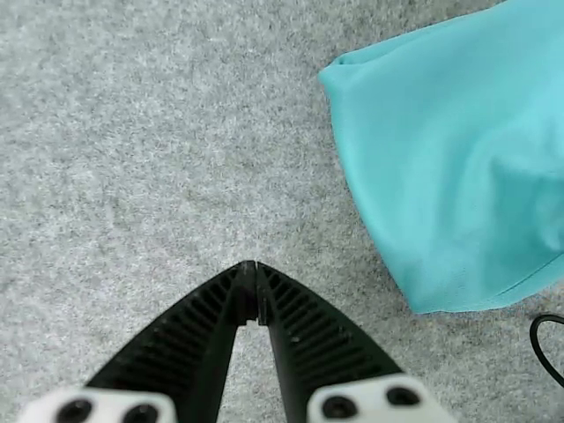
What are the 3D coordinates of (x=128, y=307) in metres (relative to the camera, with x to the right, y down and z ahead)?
(-0.082, 0.058, 0.232)

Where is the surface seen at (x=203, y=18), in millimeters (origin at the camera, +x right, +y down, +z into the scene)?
(-33, -92, 197)

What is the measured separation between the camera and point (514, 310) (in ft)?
0.775

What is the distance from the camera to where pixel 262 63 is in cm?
20.3

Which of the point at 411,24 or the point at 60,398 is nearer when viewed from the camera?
the point at 60,398

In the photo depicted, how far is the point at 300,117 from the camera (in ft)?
0.687

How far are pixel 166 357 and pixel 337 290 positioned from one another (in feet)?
0.515

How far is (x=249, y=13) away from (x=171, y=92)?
0.055 m

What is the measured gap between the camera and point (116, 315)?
234mm

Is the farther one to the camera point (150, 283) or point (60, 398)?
point (150, 283)

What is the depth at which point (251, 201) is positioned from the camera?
8.62 inches

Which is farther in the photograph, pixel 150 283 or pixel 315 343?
pixel 150 283

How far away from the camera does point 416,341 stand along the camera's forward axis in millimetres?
241

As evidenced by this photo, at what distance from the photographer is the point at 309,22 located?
0.199 metres

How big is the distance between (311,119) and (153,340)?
0.484 ft

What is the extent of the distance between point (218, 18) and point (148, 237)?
12.0 centimetres

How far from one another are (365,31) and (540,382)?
236mm

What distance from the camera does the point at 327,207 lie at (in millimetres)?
221

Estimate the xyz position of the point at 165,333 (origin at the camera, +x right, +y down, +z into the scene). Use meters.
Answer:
(-0.025, 0.030, 0.095)

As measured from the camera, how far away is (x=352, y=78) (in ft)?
0.646

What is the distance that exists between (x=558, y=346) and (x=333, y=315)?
0.720 feet
